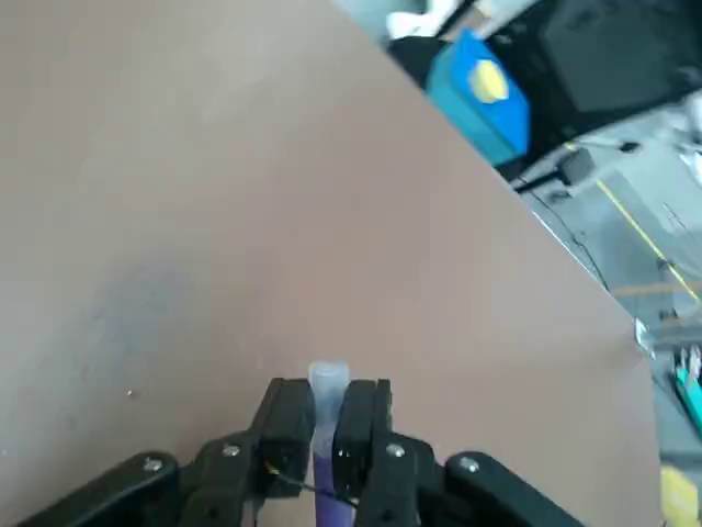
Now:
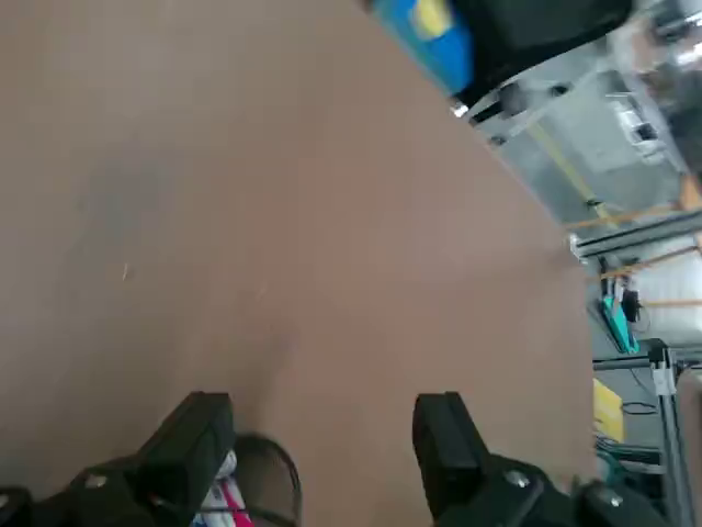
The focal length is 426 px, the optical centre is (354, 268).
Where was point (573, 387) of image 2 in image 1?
[638, 509]
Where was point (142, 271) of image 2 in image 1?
[148, 389]
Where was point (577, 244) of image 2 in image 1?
[646, 334]
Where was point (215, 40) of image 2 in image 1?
[255, 134]
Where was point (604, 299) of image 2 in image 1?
[677, 371]
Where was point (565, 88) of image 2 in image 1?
[635, 144]
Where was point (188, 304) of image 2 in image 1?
[194, 425]
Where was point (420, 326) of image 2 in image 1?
[455, 440]
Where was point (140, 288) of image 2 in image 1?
[145, 408]
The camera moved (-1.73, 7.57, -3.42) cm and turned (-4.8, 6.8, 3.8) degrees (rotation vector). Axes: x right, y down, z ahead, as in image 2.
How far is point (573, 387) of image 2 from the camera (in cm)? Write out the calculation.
Match in image 1: (638, 509)
Lens distortion: small
With the camera's turn undone = (638, 509) rotated by (4.8, -6.8, -3.8) degrees = (573, 434)
Parallax in y = 434 − 387 = 47 px
Pixels from centre = 434 − 268 = 166 px
Depth = (focal length × move down − pixels from centre × move ahead) ÷ parallax = (426 × 7.57 − 166 × (-3.42)) ÷ 47 = (3224.82 − (-567.72)) ÷ 47 = 3792.54 ÷ 47 = 80.7 cm
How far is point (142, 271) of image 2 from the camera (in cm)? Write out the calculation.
Match in image 1: (148, 389)
Lens distortion: small
With the camera's turn undone = (148, 389) rotated by (4.8, -6.8, -3.8) degrees = (95, 373)
Parallax in y = 373 − 271 = 102 px
Pixels from centre = 373 − 268 = 105 px
Depth = (focal length × move down − pixels from centre × move ahead) ÷ parallax = (426 × 7.57 − 105 × (-3.42)) ÷ 102 = (3224.82 − (-359.1)) ÷ 102 = 3583.92 ÷ 102 = 35.1 cm
